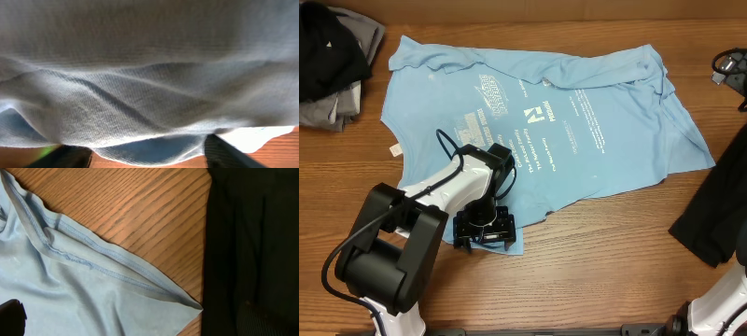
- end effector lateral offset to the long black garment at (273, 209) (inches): right by 6.2
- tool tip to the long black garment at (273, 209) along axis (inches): 6.5
